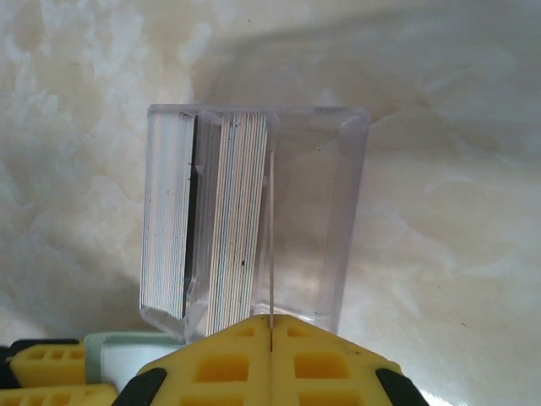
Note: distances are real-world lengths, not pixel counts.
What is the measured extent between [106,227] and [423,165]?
20.6cm

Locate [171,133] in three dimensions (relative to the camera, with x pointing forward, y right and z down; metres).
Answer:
(0.139, -0.042, -0.031)

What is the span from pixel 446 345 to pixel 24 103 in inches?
12.84

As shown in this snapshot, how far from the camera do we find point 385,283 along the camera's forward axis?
159 millimetres

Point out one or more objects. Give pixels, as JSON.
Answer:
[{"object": "clear rack", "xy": [340, 220]}]

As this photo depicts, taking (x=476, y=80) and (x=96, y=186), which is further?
(x=96, y=186)

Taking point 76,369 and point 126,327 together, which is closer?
point 76,369

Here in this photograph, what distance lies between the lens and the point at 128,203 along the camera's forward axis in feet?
0.729

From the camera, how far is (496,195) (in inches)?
5.36

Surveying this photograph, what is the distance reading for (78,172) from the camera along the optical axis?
0.788 feet

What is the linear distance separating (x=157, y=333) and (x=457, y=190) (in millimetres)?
194

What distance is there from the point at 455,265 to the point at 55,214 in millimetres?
273

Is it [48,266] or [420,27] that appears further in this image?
[48,266]

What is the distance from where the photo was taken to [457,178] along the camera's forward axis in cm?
14.1

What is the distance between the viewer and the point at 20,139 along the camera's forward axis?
26.4cm

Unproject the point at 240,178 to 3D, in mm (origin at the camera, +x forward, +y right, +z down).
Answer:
(121, -11, -10)

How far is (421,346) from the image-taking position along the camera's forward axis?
0.155 m

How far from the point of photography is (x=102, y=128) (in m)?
0.225
